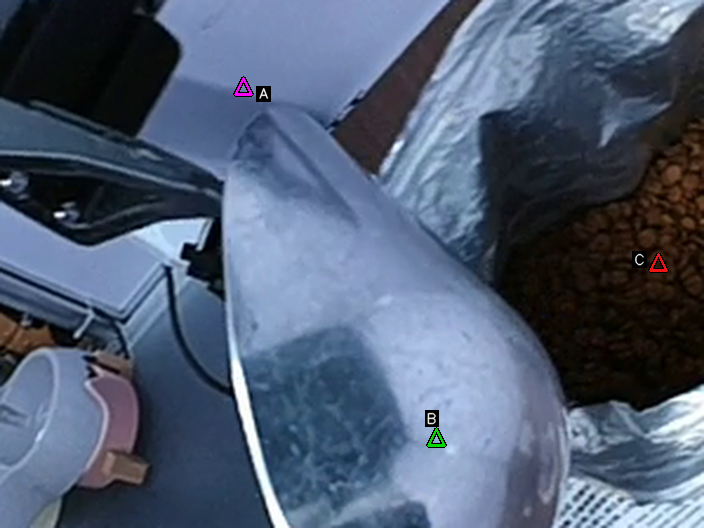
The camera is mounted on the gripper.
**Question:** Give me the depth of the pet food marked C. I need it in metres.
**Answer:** 0.331 metres

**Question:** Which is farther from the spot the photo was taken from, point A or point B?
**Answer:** Point A

